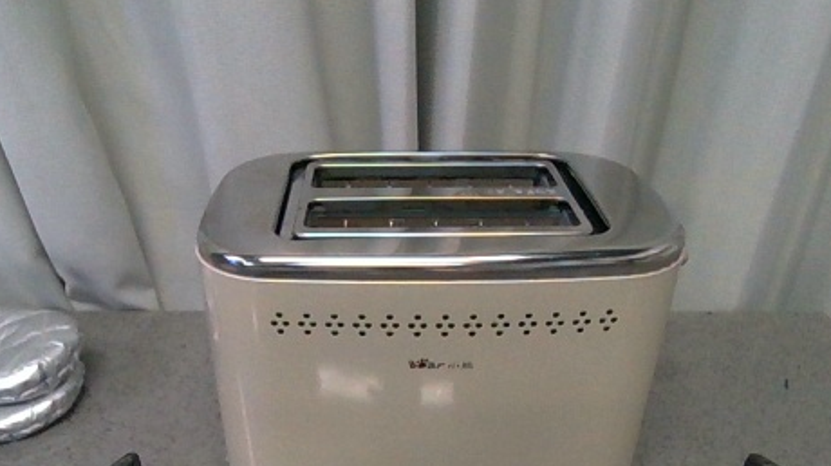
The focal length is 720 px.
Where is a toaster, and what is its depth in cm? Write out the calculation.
Position in the image: (436, 322)
Opposite edges: (210, 333), (662, 333)
Span in the image = 662 - 210 = 452 px
Real span: about 23.3 cm
Distance from the camera = focal length * real span / span in the image = 720 * 23.3 / 452 = 37.1 cm
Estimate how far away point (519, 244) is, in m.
0.344
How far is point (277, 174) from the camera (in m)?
0.428
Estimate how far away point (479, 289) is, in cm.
33.9
